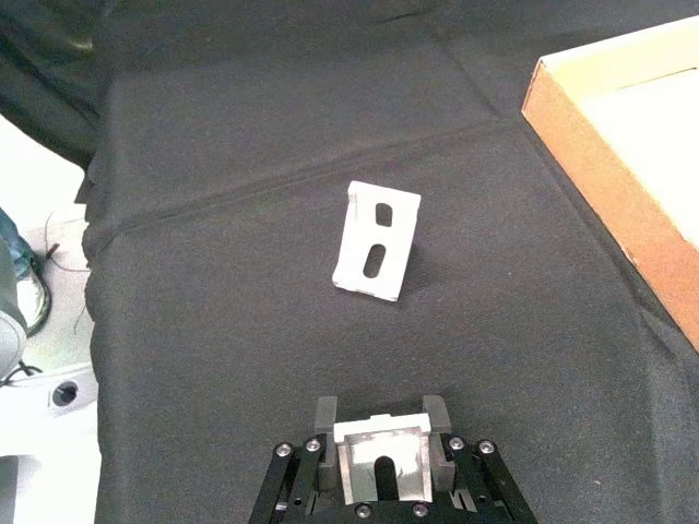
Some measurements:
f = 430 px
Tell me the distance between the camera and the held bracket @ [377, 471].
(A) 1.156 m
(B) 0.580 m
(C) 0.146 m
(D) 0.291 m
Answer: C
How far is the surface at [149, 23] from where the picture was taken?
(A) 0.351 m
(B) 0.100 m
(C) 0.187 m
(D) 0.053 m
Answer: A
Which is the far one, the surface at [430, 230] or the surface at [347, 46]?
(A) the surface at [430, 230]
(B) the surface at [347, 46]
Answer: B
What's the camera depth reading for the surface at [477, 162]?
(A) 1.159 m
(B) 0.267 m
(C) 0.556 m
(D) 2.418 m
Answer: B
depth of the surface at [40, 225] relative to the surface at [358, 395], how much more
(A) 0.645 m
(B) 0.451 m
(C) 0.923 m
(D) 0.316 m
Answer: C
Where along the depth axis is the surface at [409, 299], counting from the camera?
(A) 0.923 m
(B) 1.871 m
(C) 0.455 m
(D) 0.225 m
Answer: D
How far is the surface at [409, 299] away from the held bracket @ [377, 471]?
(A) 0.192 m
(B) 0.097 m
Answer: B
